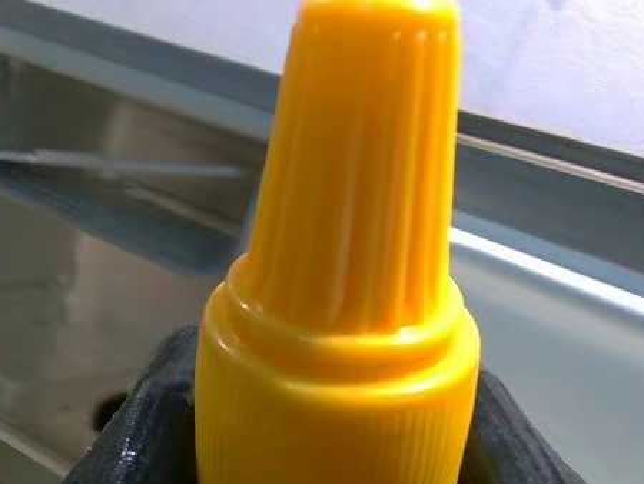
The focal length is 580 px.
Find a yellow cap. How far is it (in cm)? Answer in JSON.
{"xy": [338, 363], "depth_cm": 5.5}
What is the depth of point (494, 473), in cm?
6.2
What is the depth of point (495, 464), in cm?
6.3
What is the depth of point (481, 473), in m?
0.06
